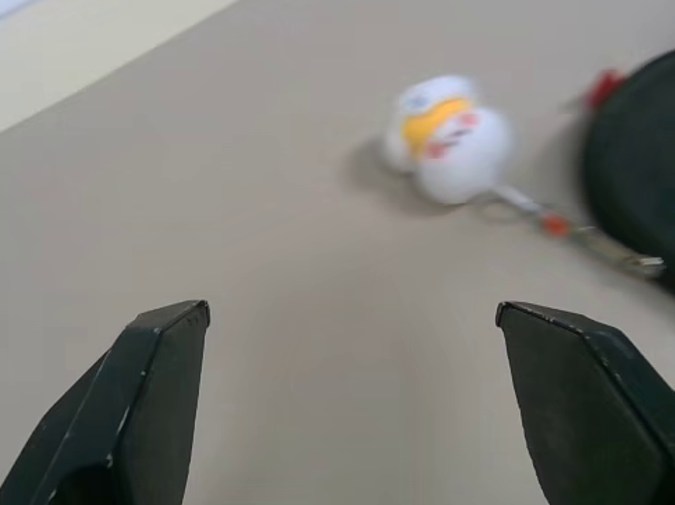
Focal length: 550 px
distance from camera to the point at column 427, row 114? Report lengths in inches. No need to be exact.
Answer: About 10 in.
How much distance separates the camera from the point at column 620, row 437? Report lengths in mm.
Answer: About 67 mm.
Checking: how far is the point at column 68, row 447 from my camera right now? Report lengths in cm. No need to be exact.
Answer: About 6 cm.
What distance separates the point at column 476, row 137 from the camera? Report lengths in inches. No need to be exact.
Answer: About 9 in.
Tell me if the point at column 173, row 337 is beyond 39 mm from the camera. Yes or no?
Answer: Yes.
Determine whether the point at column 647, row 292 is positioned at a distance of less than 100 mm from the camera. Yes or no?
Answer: No.
